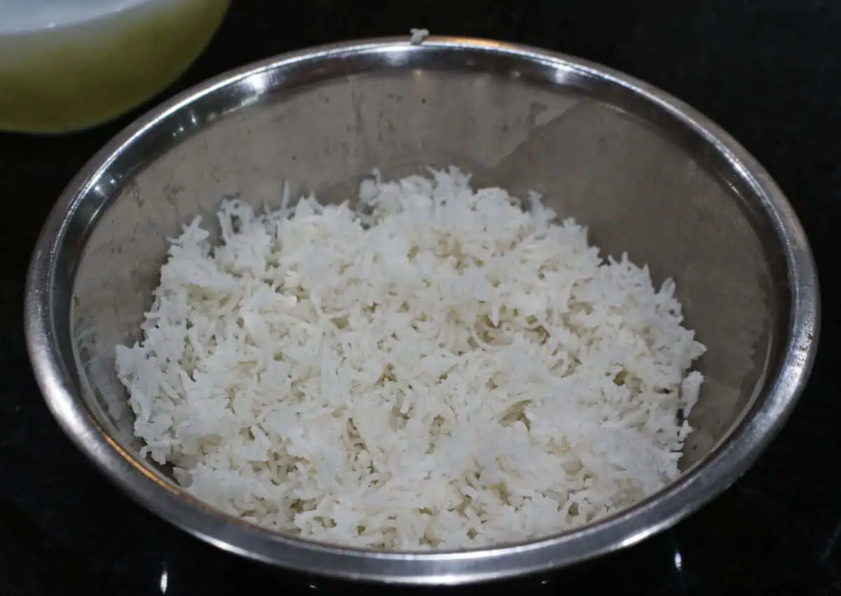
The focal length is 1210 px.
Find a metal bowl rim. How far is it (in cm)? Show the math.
Position in the image: (436, 559)
Opposite edges: (36, 372), (813, 354)
Size in the image = √((813 - 36)² + (372 - 354)²) = 777 px
Physical size ≈ 20.5 cm
Distance = focal length · physical size / size in the image = 1210 · 20.5 / 777 = 31.9 cm
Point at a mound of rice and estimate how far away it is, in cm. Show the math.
Position in the image: (411, 370)
Opposite edges: (116, 353), (701, 382)
Size in the image = √((701 - 116)² + (382 - 353)²) = 586 px
Physical size ≈ 18.8 cm
Distance = focal length · physical size / size in the image = 1210 · 18.8 / 586 = 38.8 cm
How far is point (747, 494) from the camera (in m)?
0.376
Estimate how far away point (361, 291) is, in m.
0.411
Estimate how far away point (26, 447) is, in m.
0.384
